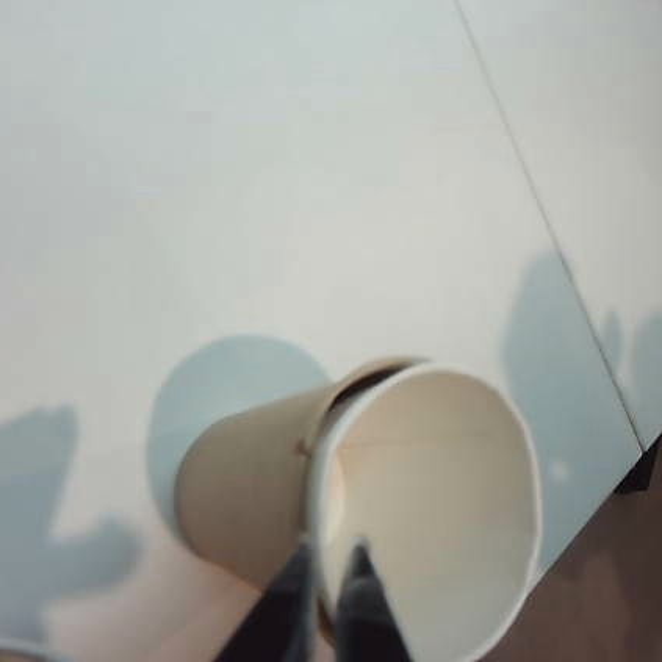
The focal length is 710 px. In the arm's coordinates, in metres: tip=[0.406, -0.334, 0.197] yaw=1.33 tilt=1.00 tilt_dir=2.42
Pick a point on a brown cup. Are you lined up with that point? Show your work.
Brown cup: at (240, 482)
Spot straight below the gripper: (57, 544)
Offset right in the image ≈ 0.033 m
Offset up in the image ≈ 0.017 m
Image right, in the arm's axes = (cos(yaw), sin(yaw)) = (cos(1.33), sin(1.33)) = (0.238, 0.971)
Image up, in the arm's axes = (-sin(yaw), cos(yaw)) = (-0.971, 0.238)
Move = offset right * image right + offset up * image up = 0.033 * (0.238, 0.971) + 0.017 * (-0.971, 0.238) = (-0.009, 0.036) m
Target = tip + move = (0.406, -0.334) + (-0.009, 0.036) = (0.397, -0.298) m
Distance to move = sqrt((-0.009)^2 + 0.036^2) = 0.037 m
Lined up (within 0.02 m)? 0.037 >= 0.02, so no
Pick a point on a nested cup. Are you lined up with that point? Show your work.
Nested cup: at (426, 523)
Spot straight below the gripper: (57, 544)
Offset right in the image ≈ 0.087 m
Offset up in the image ≈ 0.009 m
Image right, in the arm's axes = (cos(yaw), sin(yaw)) = (cos(1.33), sin(1.33)) = (0.238, 0.971)
Image up, in the arm's axes = (-sin(yaw), cos(yaw)) = (-0.971, 0.238)
Move = offset right * image right + offset up * image up = 0.087 * (0.238, 0.971) + 0.009 * (-0.971, 0.238) = (0.012, 0.087) m
Target = tip + move = (0.406, -0.334) + (0.012, 0.087) = (0.418, -0.247) m
Distance to move = sqrt(0.012^2 + 0.087^2) = 0.088 m
Lined up (within 0.02 m)? 0.088 >= 0.02, so no
